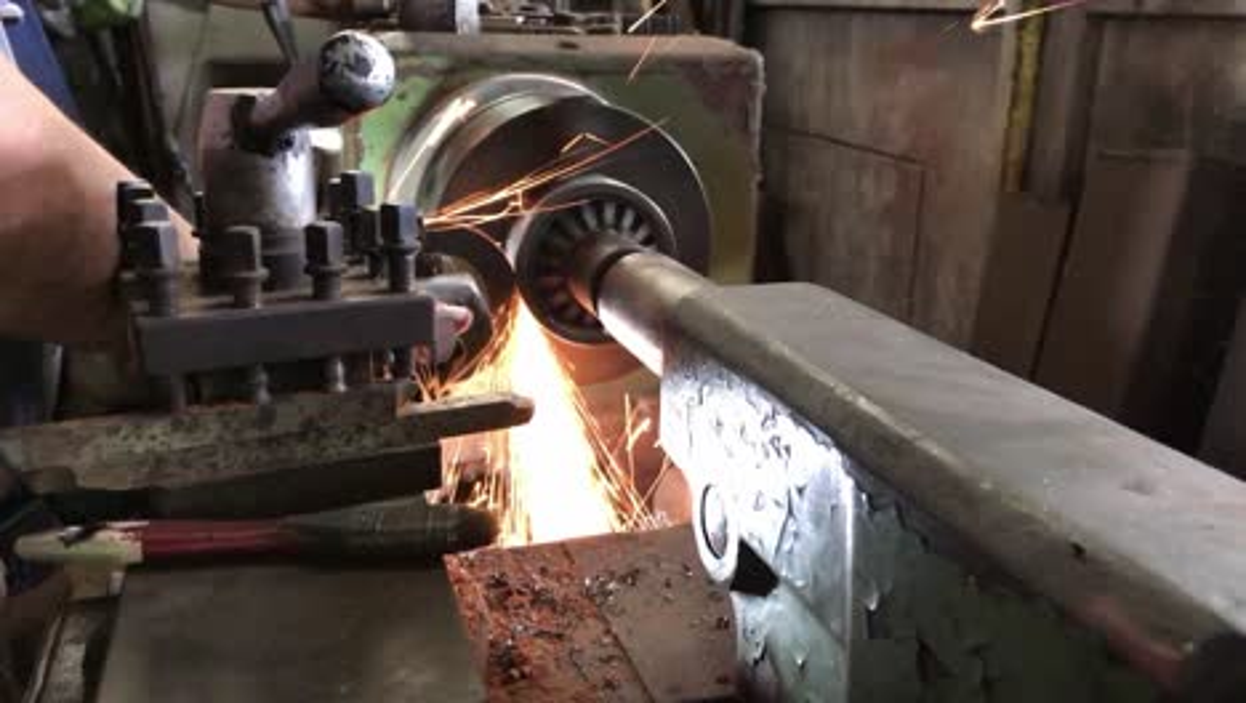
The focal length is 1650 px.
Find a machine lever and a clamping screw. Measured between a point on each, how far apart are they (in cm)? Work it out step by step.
Machine lever: at (320, 91), depth ≈ 84.3 cm
Clamping screw: at (158, 286), depth ≈ 87.5 cm
Difference in the image plane ≈ 13.4 cm
Depth difference = 87.5 − 84.3 = 3.2 cm
Total distance = √(difference in the image plane² + depth difference²) = √(13.4² + 3.2²) = 13.8 cm
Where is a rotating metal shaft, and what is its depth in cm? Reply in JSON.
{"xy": [632, 294], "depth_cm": 114.1}
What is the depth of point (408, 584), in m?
0.936
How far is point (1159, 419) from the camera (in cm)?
157.0
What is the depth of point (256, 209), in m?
0.928
